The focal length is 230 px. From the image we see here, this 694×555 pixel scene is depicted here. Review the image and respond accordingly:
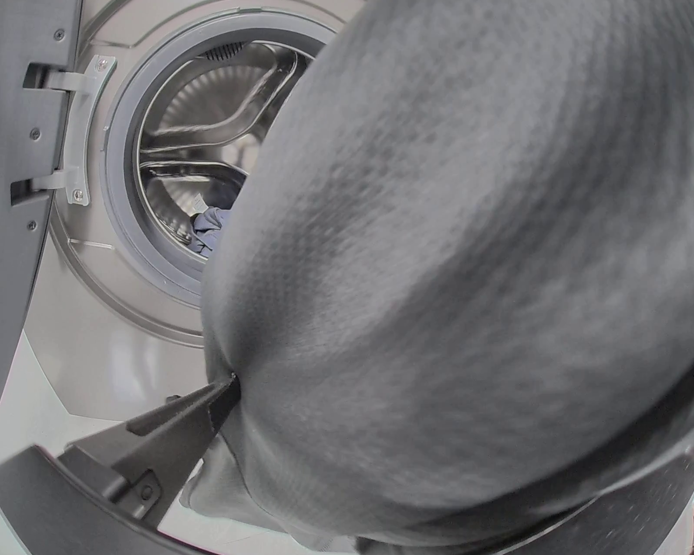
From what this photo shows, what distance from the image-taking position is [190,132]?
1.059ft

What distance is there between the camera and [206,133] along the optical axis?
336mm

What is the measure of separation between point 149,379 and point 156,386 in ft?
0.066

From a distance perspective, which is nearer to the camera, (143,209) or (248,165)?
(143,209)

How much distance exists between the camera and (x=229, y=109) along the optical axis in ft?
1.092

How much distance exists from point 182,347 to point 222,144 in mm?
370

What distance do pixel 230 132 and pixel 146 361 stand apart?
414mm

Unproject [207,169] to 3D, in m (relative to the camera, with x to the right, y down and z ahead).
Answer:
(-0.282, -0.217, 0.377)

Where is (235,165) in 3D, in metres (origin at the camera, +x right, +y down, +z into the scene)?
(-0.226, -0.228, 0.396)

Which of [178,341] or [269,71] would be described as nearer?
[178,341]

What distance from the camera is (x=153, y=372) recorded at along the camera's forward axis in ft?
0.774

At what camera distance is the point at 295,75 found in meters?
0.361

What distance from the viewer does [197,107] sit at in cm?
30.7

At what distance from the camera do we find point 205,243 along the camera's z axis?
0.347 m

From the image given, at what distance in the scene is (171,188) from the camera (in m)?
0.370

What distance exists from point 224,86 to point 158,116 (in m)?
0.140

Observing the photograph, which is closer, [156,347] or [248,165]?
[156,347]

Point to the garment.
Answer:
(488, 237)
